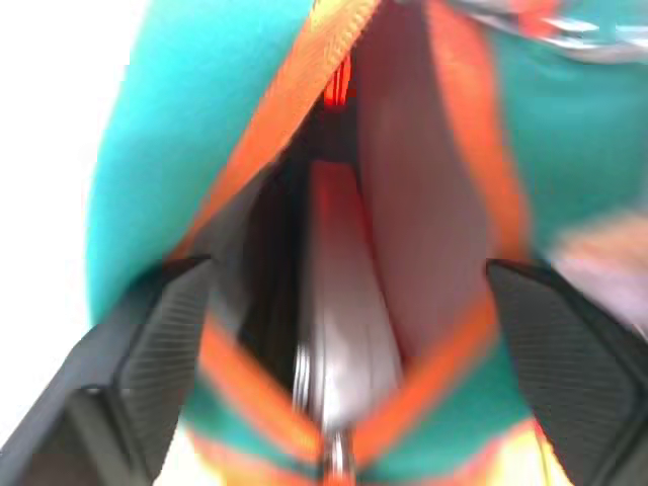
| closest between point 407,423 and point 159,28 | Point 159,28 |
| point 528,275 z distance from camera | 8.1 cm |
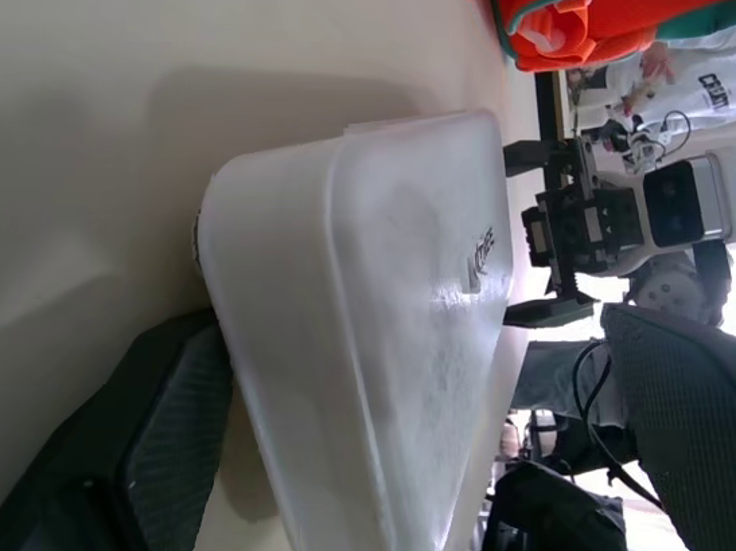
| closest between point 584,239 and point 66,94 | Point 66,94 |
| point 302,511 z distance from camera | 8.8 cm |
